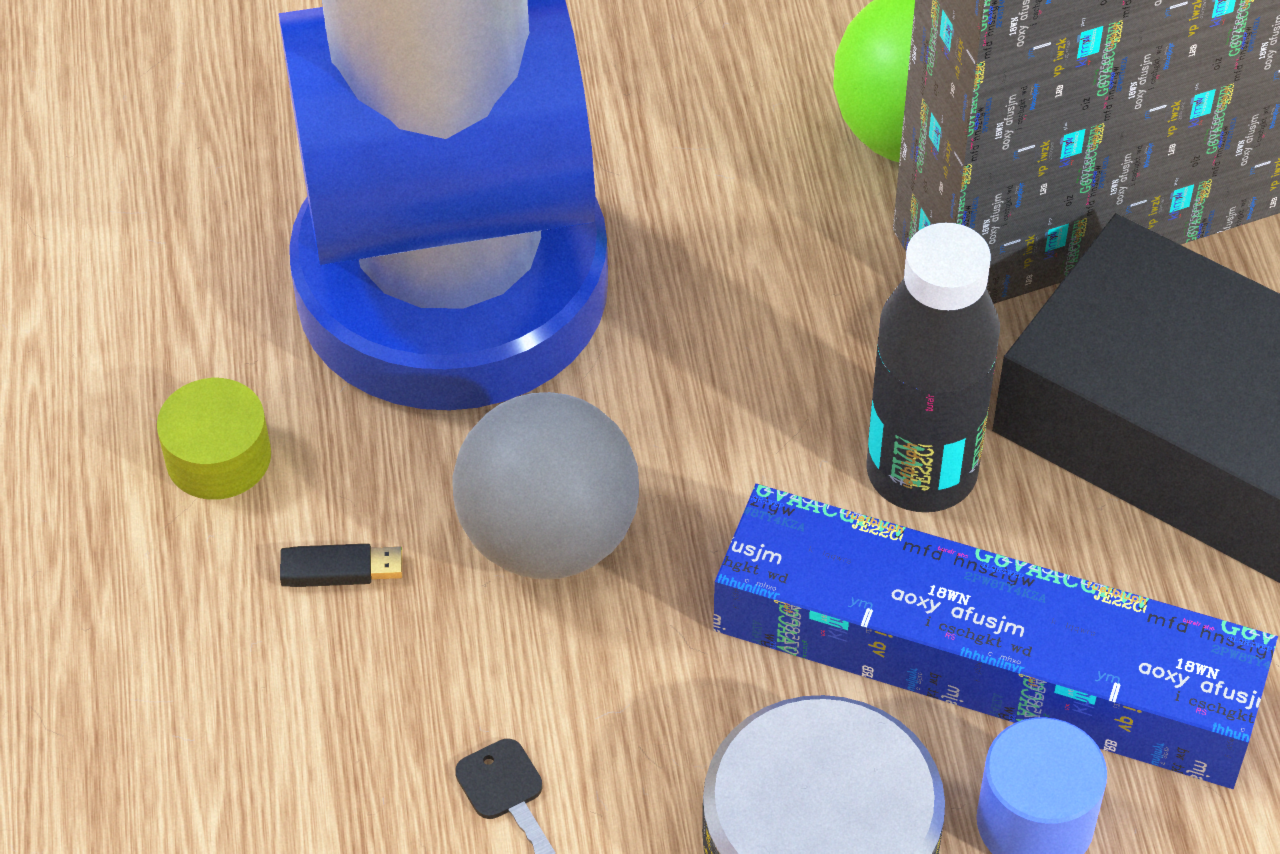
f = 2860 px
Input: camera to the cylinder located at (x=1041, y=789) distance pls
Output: 100 centimetres
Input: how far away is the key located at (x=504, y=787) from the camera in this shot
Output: 104 centimetres
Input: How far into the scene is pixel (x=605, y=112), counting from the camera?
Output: 124 centimetres
